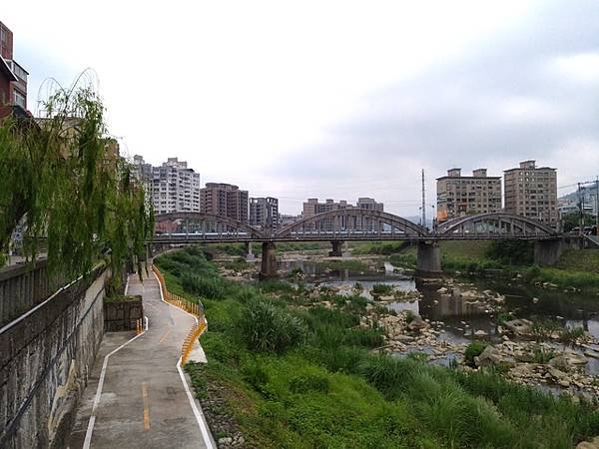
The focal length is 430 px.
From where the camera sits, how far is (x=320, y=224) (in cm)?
7038

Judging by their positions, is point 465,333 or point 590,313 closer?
point 465,333

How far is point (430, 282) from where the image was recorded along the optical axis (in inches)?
1905

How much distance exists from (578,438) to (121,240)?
13.1 m

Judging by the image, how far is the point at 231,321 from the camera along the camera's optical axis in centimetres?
1909

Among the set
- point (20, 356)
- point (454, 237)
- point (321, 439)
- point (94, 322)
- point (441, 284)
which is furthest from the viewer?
point (454, 237)

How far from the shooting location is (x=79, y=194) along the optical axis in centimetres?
651

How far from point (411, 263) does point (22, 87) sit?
186ft

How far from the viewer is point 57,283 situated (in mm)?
8938

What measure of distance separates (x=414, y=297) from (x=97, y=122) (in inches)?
1392

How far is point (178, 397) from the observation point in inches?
417

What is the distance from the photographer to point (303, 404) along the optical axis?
36.6 ft

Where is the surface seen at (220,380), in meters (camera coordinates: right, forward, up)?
(-2.17, 11.69, -4.27)

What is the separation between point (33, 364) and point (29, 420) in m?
0.82

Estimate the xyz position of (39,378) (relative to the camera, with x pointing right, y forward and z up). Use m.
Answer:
(-4.38, 7.20, -2.60)

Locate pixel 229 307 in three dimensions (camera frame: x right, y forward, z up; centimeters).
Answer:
(-408, 2480, -483)

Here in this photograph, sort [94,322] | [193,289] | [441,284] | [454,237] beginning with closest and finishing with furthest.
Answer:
[94,322] → [193,289] → [441,284] → [454,237]

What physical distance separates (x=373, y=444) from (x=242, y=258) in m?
65.9

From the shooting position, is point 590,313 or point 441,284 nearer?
point 590,313

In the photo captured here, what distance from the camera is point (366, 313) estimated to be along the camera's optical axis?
29.7 m

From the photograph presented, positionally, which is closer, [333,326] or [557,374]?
[557,374]

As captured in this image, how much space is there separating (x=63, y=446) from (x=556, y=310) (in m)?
34.5

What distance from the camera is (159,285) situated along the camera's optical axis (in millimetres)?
30422
